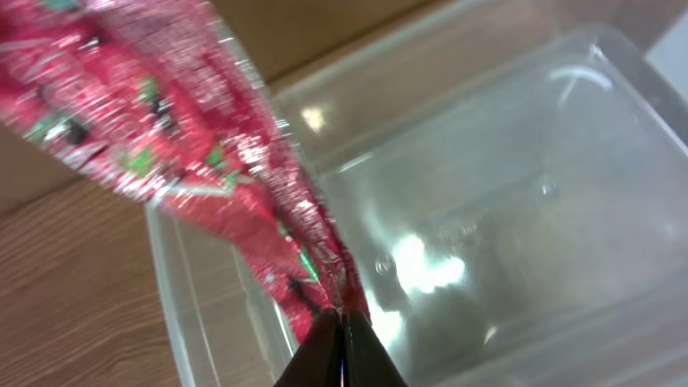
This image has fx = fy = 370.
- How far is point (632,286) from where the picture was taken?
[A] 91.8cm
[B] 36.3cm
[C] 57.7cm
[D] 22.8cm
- D
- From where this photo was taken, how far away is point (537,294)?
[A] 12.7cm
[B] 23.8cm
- B
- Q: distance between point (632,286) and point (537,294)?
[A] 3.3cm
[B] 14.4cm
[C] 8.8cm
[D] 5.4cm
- D
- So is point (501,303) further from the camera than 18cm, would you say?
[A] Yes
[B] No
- A
